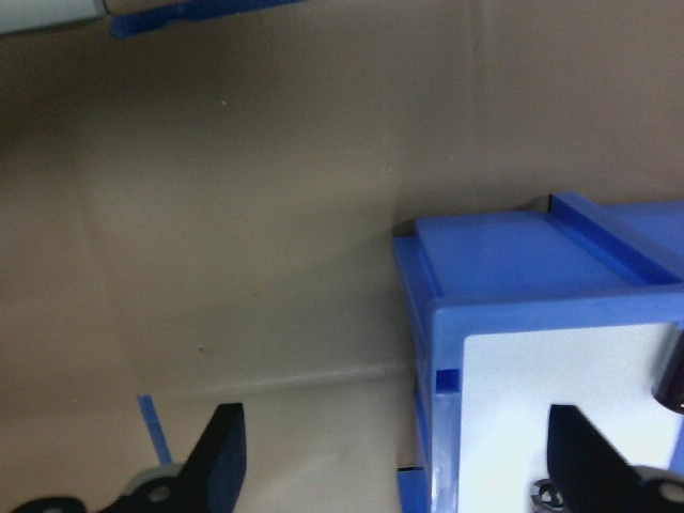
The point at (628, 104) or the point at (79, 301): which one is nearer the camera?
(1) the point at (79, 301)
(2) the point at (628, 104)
(2)
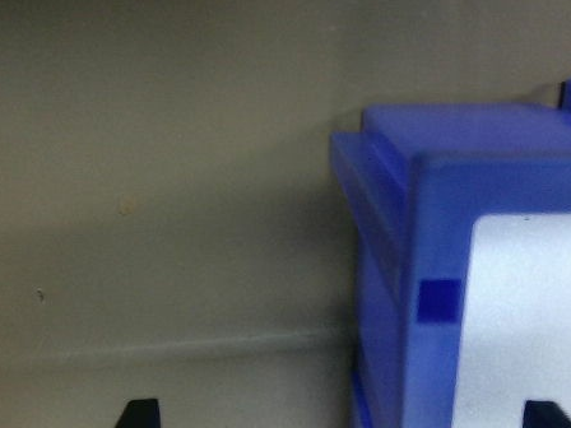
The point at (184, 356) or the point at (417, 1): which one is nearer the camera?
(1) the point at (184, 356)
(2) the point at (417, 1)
(2)
